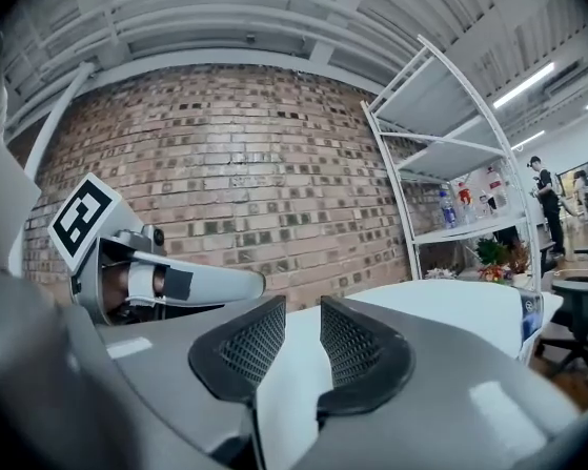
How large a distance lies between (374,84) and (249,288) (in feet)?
6.671

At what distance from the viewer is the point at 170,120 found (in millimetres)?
565

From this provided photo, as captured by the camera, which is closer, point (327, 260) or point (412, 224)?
point (327, 260)

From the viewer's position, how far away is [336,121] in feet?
2.728

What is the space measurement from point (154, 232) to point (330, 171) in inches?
30.55

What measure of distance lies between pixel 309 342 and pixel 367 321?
6.73 inches

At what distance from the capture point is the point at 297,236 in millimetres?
662

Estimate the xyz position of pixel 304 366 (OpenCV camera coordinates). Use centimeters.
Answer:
(1.1, 15.3, 15.8)

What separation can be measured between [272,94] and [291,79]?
0.853 ft

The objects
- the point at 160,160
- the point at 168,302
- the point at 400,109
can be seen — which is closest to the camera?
the point at 168,302

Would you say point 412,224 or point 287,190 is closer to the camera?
point 287,190

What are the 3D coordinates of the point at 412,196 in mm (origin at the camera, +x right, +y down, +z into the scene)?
(832, -258, 925)

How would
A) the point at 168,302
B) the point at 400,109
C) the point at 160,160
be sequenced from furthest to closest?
the point at 400,109 → the point at 160,160 → the point at 168,302

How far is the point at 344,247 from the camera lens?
2.347 feet

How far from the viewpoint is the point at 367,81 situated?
1.063m

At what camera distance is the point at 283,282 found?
622mm

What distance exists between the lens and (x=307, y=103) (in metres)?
0.795

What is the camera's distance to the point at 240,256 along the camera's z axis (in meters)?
0.591

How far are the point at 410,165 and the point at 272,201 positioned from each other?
805 mm

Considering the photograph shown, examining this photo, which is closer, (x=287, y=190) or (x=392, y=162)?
(x=287, y=190)

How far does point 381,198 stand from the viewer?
2.718 ft

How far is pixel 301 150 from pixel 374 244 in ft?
2.014

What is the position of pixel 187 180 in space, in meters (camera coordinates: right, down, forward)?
(-0.444, -0.218, 0.568)
